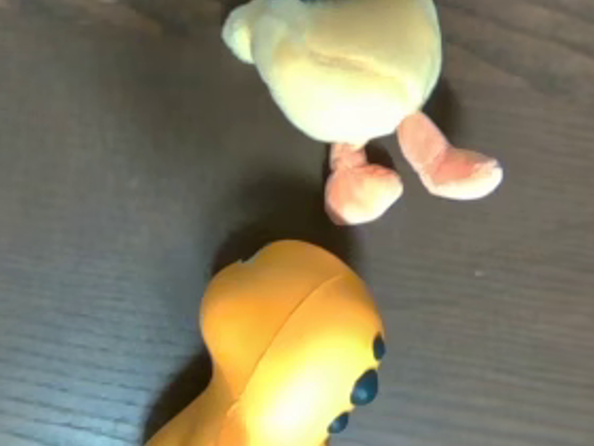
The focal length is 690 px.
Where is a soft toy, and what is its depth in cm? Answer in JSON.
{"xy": [340, 32], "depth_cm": 23.1}
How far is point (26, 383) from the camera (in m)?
0.278
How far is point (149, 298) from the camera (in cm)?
28.4
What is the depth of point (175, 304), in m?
0.285
